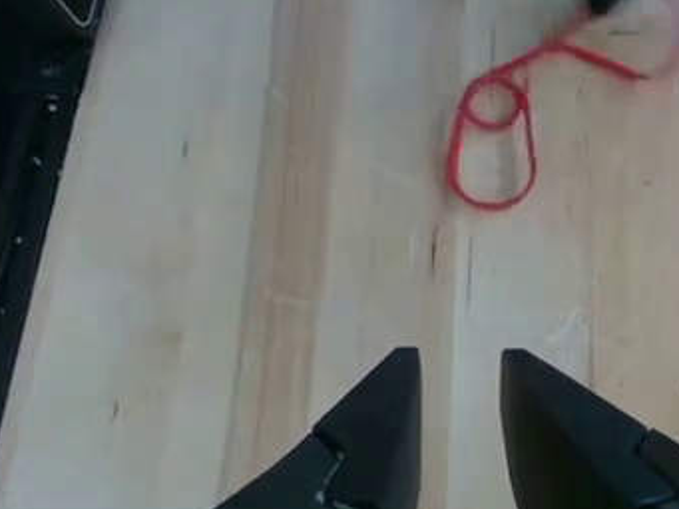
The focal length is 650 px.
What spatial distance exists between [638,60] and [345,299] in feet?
0.469

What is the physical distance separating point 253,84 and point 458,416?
141 millimetres

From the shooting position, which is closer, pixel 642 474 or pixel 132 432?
pixel 642 474

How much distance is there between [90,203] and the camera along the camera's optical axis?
23.7 cm

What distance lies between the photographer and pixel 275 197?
0.758 feet

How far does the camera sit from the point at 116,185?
238 mm

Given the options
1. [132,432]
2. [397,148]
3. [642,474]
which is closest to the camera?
[642,474]

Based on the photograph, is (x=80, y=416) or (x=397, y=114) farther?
(x=397, y=114)

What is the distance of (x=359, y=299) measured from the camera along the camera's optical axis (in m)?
0.216

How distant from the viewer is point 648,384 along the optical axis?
197mm

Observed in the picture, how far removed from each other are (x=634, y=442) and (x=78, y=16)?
0.237 m

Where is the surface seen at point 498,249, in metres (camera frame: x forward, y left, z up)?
(0.217, -0.054, 0.002)

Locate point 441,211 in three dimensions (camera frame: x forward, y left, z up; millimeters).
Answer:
(223, -36, 15)

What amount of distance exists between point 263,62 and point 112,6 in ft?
0.216

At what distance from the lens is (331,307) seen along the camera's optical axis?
0.710 ft

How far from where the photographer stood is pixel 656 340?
20.2cm

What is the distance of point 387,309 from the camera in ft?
0.702

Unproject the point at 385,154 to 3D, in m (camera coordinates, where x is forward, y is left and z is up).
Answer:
(0.233, -0.017, 0.036)

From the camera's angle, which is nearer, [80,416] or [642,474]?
[642,474]

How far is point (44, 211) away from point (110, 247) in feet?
0.092

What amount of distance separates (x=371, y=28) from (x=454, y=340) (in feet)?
0.409

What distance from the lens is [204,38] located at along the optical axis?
0.839 feet

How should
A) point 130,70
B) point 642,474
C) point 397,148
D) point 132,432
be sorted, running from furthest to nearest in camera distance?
1. point 130,70
2. point 397,148
3. point 132,432
4. point 642,474
